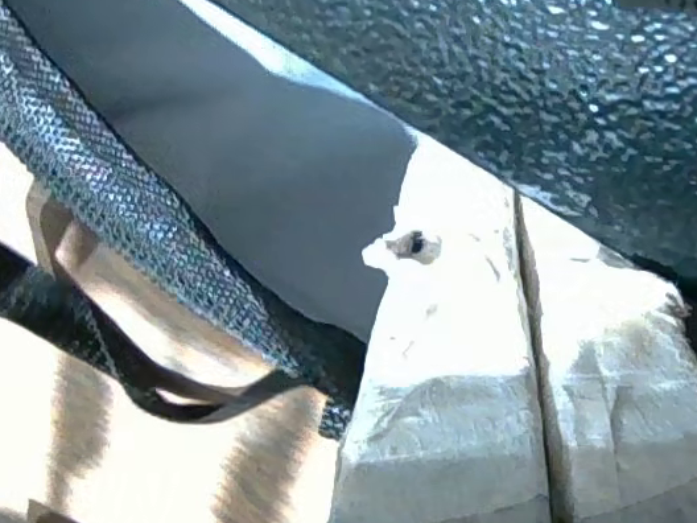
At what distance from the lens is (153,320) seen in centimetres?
34.8

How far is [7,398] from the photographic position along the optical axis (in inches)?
16.42

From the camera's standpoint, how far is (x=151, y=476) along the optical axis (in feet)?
1.302

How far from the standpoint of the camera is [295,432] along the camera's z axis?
1.141 feet

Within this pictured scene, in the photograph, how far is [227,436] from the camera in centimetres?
36.5

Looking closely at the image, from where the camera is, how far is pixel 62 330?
366 millimetres

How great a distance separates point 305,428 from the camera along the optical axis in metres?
0.344

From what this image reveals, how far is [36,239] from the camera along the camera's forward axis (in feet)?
1.133

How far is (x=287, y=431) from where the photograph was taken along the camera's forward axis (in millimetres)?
349
